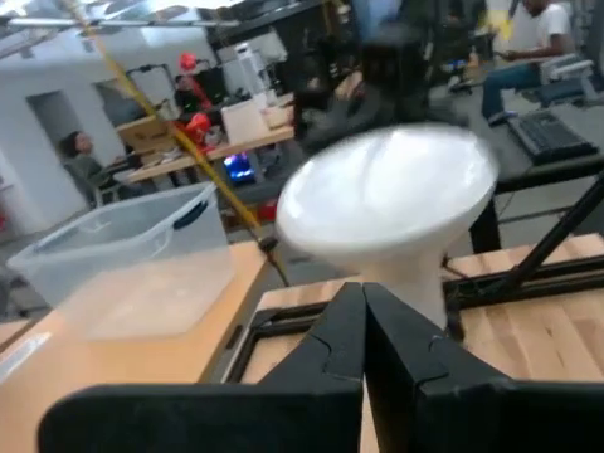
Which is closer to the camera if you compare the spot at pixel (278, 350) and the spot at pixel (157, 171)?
spot at pixel (278, 350)

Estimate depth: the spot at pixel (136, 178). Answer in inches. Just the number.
100.3

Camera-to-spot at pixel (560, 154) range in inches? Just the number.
40.5

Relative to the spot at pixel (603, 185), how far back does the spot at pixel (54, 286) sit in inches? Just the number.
14.4

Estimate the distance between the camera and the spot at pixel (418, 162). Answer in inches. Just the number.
6.7

